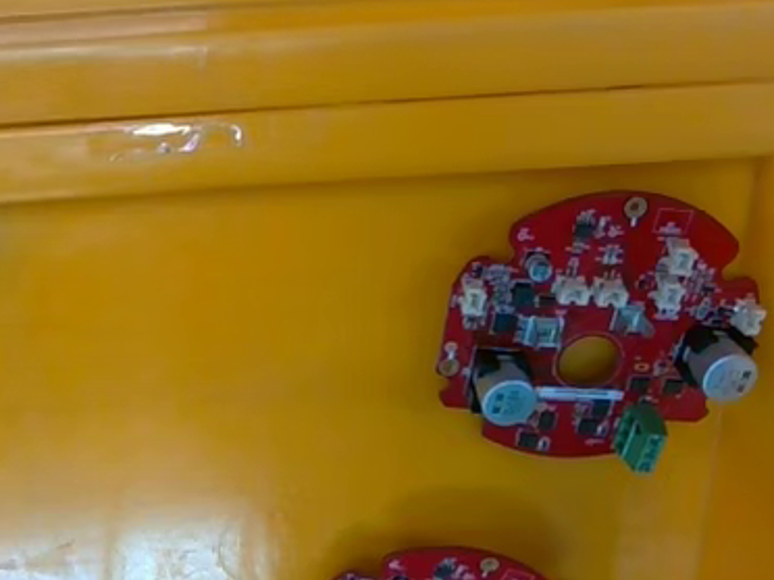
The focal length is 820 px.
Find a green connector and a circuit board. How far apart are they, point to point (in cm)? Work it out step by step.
Green connector: pixel (641, 437), depth ≈ 24.7 cm
Circuit board: pixel (641, 275), depth ≈ 23.1 cm
Gap across the image ≈ 4.9 cm
Depth gap = 24.7 - 23.1 = 1.6 cm
Straight-line distance = sqrt(gap across the image^2 + depth gap^2) = sqrt(4.9^2 + 1.6^2) = 5.2 cm
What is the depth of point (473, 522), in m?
0.28
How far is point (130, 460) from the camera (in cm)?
26.3
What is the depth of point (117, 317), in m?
0.24
